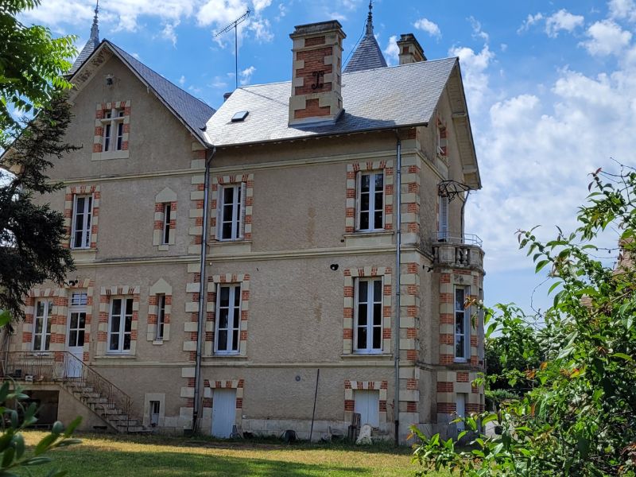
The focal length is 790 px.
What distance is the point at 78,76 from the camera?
24500 millimetres

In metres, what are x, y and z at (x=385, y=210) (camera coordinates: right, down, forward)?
(1.78, -0.75, 20.81)

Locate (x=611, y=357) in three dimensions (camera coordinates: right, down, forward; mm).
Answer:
(1419, 574, 3795)

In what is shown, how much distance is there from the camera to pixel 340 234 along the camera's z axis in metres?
21.1

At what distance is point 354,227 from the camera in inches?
829

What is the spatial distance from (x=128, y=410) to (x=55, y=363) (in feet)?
8.68

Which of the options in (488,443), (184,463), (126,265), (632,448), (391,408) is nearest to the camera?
(632,448)

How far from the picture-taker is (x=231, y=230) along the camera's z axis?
74.4 feet

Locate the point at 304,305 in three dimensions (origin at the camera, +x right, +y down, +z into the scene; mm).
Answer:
(-375, 1810, 21172)

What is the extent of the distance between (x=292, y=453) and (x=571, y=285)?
541 inches

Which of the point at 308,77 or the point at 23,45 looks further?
the point at 308,77

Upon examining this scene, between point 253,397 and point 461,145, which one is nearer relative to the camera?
point 253,397

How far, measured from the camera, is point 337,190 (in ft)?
70.1

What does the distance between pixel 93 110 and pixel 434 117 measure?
415 inches

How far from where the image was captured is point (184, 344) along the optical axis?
22172 mm

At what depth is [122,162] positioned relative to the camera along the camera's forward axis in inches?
944

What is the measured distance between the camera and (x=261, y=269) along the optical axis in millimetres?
21875

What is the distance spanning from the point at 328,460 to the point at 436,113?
11.8 meters

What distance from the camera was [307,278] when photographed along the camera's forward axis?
21.3 meters

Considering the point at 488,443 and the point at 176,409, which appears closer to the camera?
the point at 488,443

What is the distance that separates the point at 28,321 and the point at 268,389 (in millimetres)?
8033

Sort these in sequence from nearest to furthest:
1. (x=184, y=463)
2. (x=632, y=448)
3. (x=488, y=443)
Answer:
(x=632, y=448) < (x=488, y=443) < (x=184, y=463)

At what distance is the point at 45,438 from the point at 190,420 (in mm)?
19954
